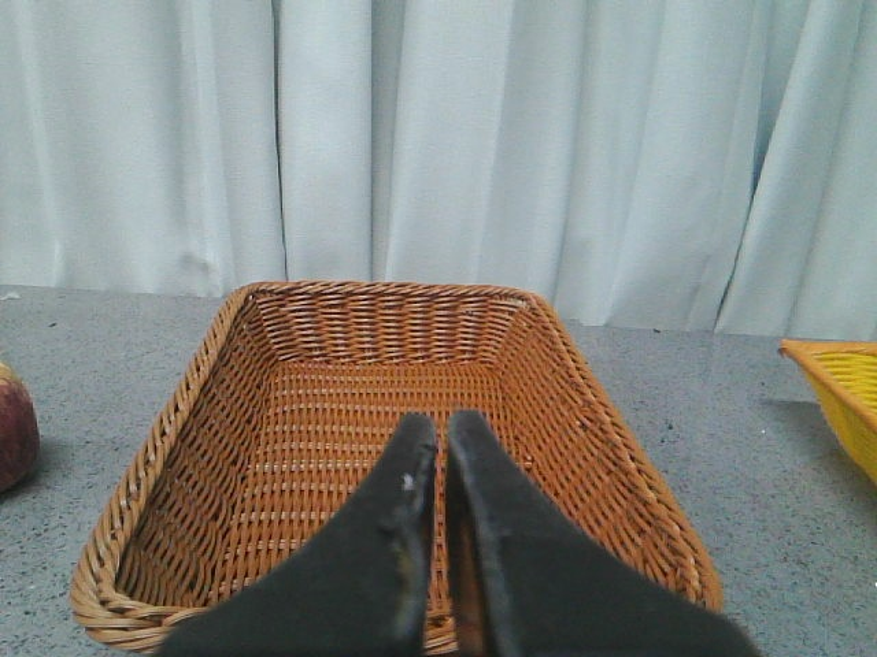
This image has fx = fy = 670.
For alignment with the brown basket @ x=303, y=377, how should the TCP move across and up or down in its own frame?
4 in to the left; 6 in down
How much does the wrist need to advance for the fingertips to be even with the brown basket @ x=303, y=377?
14 in
